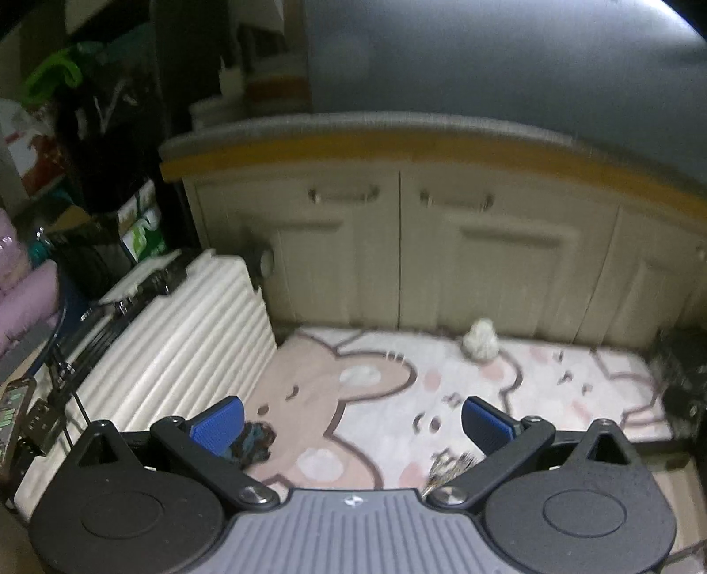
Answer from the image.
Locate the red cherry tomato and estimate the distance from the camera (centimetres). The camera can't see the red cherry tomato from here.
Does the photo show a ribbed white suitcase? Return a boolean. true
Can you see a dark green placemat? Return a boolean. false
